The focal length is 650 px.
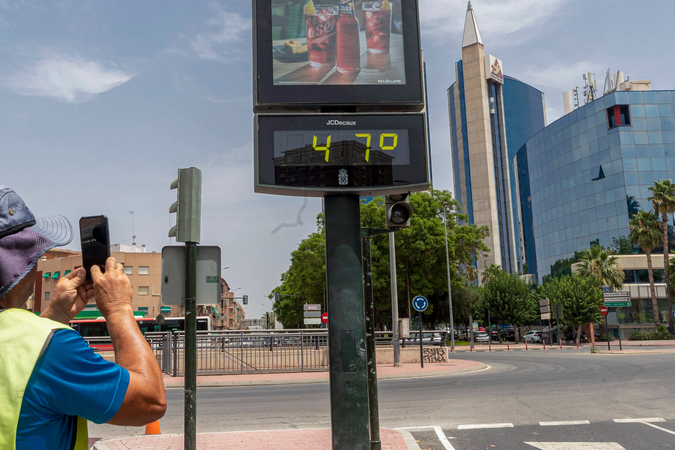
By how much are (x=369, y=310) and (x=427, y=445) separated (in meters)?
2.23

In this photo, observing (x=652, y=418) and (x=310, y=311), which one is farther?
(x=310, y=311)

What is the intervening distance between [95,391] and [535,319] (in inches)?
2825

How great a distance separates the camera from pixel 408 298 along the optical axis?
158ft

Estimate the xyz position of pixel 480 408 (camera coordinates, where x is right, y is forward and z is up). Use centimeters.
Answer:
(271, 1284, -353)

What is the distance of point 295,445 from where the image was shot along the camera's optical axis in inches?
339

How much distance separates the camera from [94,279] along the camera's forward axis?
1966 millimetres

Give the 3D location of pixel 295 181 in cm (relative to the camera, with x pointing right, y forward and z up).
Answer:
(-39, 595, 40)

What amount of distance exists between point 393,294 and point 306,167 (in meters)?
22.1

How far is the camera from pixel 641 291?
224ft

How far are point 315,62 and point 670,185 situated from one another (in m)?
53.2

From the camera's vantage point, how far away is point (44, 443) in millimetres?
1546

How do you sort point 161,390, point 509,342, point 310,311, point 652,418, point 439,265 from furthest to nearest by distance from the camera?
point 509,342 → point 439,265 → point 310,311 → point 652,418 → point 161,390

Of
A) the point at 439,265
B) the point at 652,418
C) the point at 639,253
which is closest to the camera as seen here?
the point at 652,418

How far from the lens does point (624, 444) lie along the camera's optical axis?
9018 millimetres

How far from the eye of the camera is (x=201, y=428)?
10457 mm

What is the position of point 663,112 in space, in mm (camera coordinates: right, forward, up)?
(38587, 83554, 13377)

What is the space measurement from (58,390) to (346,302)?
447cm

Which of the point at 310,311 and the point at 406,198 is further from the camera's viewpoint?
the point at 310,311

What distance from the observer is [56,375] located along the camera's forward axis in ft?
5.03

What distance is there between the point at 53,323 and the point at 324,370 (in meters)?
23.8

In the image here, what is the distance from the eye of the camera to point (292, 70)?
627cm

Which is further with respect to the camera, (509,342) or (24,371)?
(509,342)
